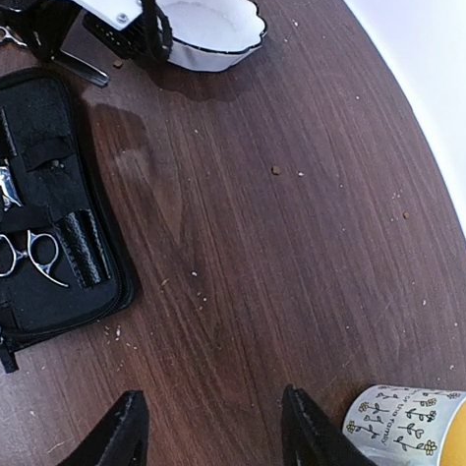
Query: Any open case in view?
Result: Yes
